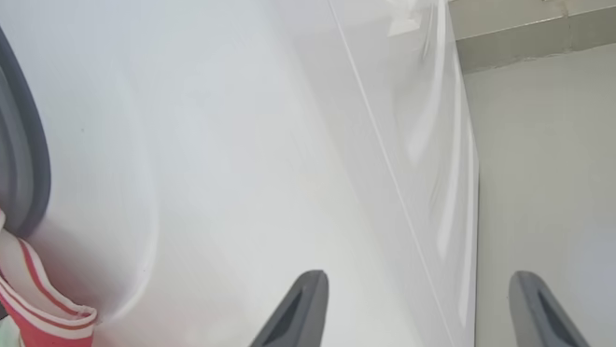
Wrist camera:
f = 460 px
Estimate how far from the lens the washing machine at (228,109) is.
Options: 28 centimeters | 18 centimeters | 11 centimeters
Answer:
18 centimeters
Depth check: which is nearer the camera, point (369,203) or point (590,242)?
Options: point (369,203) | point (590,242)
Answer:
point (369,203)
Please tell me the depth of point (149,8) as seen from the camera.
Options: 16 centimeters | 9 centimeters | 28 centimeters
Answer:
16 centimeters
Depth estimate for point (559,254), please.
Options: 46 centimeters | 23 centimeters
Answer:
46 centimeters
Distance from camera: which is greater, point (203,137) or point (459,2)?
Options: point (459,2) | point (203,137)
Answer:
point (459,2)
Tell me the distance from the viewpoint to point (467,18).
Options: 41 centimeters | 168 centimeters | 83 centimeters | 342 centimeters
Answer:
83 centimeters
